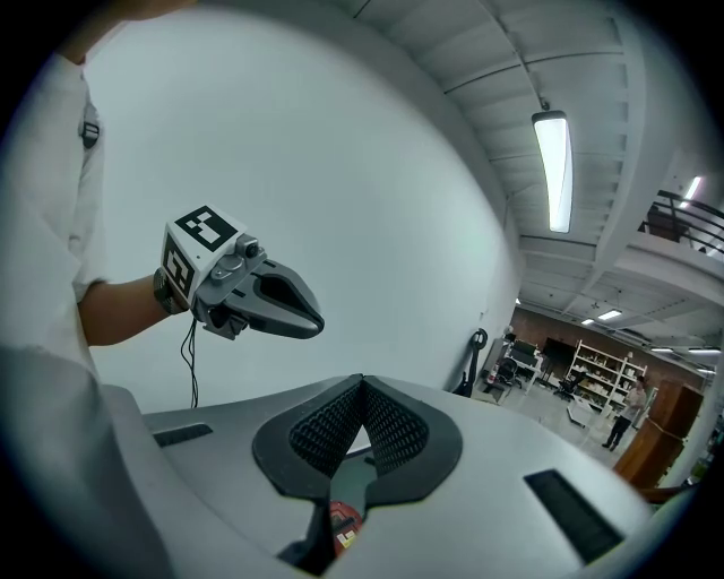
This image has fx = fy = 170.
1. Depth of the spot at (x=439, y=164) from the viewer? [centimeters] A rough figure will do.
Approximately 73 cm.
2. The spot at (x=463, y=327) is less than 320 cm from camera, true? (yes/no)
Yes.
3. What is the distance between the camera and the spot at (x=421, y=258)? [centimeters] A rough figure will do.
Approximately 80 cm.
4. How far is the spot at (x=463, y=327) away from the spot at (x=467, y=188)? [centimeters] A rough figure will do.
Approximately 104 cm.
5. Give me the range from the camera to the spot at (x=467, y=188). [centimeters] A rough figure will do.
Approximately 90 cm.
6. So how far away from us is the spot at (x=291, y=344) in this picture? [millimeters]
Approximately 560 mm.
